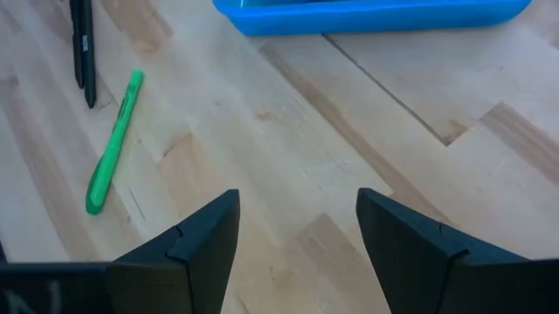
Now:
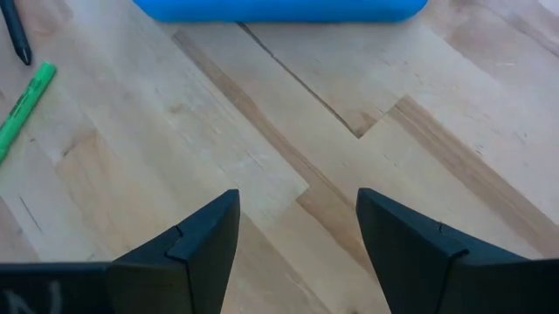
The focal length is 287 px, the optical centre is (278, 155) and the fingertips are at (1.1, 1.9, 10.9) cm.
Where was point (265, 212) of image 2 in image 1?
[347, 214]
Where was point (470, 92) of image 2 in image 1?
out of view
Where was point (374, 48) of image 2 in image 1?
[465, 55]
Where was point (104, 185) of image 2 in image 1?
[198, 183]
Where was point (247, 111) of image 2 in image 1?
[331, 117]
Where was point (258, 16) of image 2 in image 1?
[343, 27]
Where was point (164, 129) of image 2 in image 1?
[252, 134]
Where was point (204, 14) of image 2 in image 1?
[292, 27]
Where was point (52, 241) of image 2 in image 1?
[154, 228]
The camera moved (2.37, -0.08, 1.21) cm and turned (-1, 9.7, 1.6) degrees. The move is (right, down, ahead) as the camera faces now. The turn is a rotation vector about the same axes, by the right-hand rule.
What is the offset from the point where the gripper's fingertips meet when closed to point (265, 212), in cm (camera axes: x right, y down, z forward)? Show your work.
Same point in image 1: (347, 214)
Lens distortion: small
Corrected for the turn = (347, 214) rotated by (1, -9.7, -1.6) degrees = (299, 206)
Parallax in x = 299 - 265 = 34 px
Pixels from centre = 299 - 278 = 21 px
Depth = (focal length * move right - pixels from centre * move ahead) / parallax = (287 * 2.37 - 21 * 1.21) / 34 = (680.19 - 25.41) / 34 = 654.78 / 34 = 19.3 cm
Right of the camera = (x - centre x) * depth / focal length = (265 - 278) * 19.3 / 287 = -0.9 cm
Down from the camera = (y - centre y) * depth / focal length = (212 - 155) * 19.3 / 287 = 3.8 cm
Offset = (right, down, depth) - fingertips = (-0.9, 3.8, 19.3) - (1.1, 1.9, 10.9) = (-2.0, 1.9, 8.4) cm
Between the fingers? no
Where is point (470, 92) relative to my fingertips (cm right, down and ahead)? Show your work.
Same point in image 1: out of view, so can't triangulate
Depth ≈ 18.0 cm
Right of the camera ≈ 12.2 cm
Down from the camera ≈ -4.0 cm
Offset = (right, down, depth) - fingertips = (12.2, -4.0, 18.0) - (1.1, 1.9, 10.9) = (11.1, -5.9, 7.1) cm
Between the fingers? no
